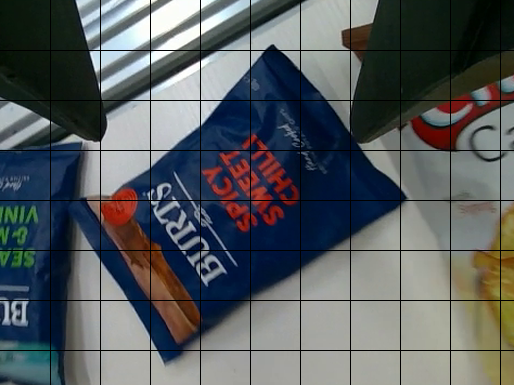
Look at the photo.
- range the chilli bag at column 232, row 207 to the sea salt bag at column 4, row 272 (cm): 18.6
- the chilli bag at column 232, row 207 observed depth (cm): 27.5
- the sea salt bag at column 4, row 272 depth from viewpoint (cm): 30.6
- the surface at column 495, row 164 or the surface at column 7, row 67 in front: surface at column 7, row 67
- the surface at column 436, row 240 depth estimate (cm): 28.0
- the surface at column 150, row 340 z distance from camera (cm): 31.2
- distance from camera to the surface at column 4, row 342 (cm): 30.0
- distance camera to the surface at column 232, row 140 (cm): 28.8
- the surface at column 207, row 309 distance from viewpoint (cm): 28.4
